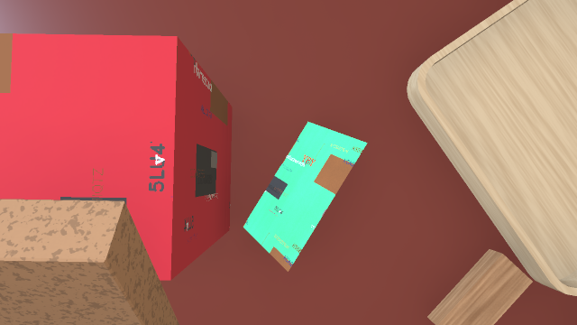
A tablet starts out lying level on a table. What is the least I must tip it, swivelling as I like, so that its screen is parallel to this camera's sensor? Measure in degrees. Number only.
2
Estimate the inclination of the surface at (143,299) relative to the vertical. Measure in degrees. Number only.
0
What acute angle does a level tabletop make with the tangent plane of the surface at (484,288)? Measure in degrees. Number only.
0
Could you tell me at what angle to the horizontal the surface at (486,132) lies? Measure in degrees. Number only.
0
